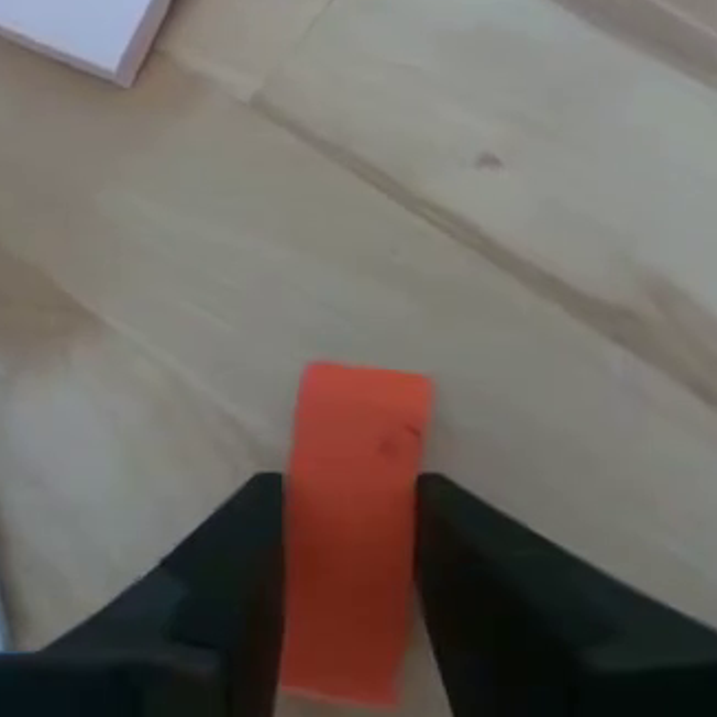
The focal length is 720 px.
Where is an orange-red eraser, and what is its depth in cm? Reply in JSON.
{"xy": [361, 407], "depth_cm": 10.4}
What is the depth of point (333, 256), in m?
0.113
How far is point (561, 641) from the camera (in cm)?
6.1
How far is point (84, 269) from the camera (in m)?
0.118
